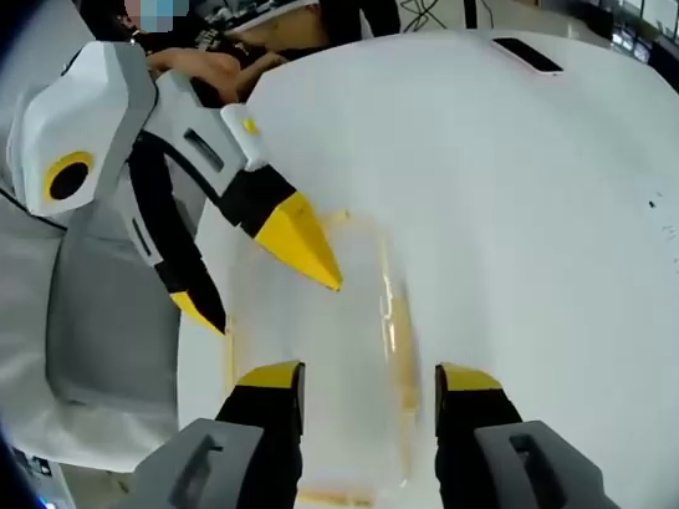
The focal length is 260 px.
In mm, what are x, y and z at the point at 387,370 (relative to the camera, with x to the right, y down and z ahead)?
(35, 89, 187)

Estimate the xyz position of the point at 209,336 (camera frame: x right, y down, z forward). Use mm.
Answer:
(-142, 88, 252)

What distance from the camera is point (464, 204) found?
219 millimetres

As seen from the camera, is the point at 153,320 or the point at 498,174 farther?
the point at 153,320

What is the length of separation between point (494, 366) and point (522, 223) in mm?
127

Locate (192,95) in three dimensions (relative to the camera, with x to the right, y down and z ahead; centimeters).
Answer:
(-5.9, -6.1, 7.7)

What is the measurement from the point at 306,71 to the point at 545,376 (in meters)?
0.587

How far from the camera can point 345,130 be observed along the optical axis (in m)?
0.308

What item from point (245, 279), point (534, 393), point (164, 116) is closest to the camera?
point (164, 116)

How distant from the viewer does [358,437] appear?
0.562 ft

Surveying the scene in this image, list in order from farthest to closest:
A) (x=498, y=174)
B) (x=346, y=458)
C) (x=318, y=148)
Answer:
(x=318, y=148) → (x=498, y=174) → (x=346, y=458)

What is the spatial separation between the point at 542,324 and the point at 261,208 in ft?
0.691

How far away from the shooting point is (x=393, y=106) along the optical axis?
0.302 m

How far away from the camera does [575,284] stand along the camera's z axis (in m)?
0.156

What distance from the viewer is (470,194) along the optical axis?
22.0 cm

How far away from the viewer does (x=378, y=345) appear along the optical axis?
0.197 m

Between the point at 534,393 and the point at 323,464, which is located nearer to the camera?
the point at 534,393

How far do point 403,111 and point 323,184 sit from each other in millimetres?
144

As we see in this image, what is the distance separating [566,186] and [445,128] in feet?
0.497

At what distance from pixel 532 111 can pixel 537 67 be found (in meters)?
0.141

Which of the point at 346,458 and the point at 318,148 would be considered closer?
the point at 346,458

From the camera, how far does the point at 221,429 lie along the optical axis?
0.182 ft

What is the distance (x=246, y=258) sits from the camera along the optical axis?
275 millimetres
